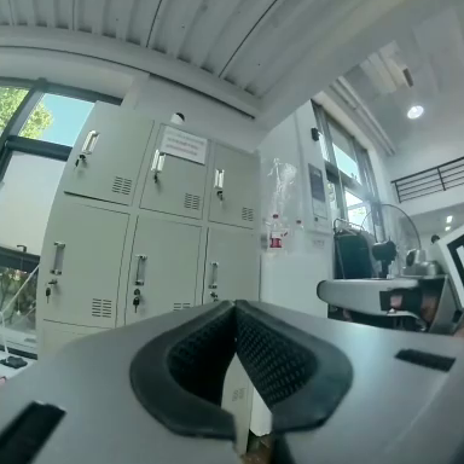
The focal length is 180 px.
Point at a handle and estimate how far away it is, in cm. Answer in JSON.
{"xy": [141, 259], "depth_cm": 61.8}
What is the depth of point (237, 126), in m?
1.66
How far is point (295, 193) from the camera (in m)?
1.28
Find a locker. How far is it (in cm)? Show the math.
Position in the image: (166, 248)
Opposite edges: (129, 270), (196, 274)
Span in pixels = √((196 - 129)² + (274 - 270)²) = 67 px
True span ≈ 25.3 cm
Depth = focal length · true span / span in pixels = 180 · 25.3 / 67 = 68.0 cm
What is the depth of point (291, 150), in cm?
204.4
